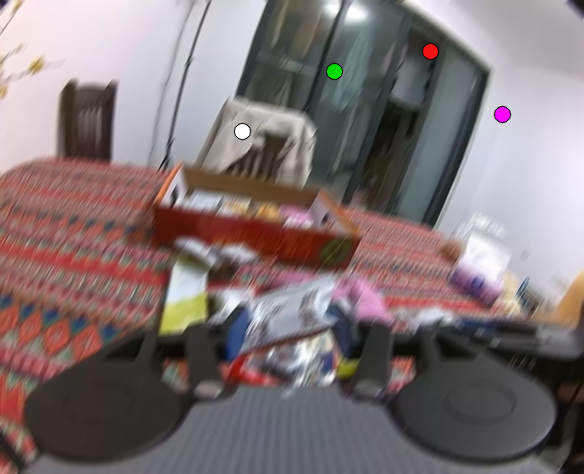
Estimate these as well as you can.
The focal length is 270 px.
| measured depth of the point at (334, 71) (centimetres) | 205 |
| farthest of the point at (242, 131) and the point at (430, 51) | point at (430, 51) |
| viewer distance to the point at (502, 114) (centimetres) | 204 |
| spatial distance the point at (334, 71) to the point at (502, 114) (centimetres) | 193 |
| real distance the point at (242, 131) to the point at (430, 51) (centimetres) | 230 |
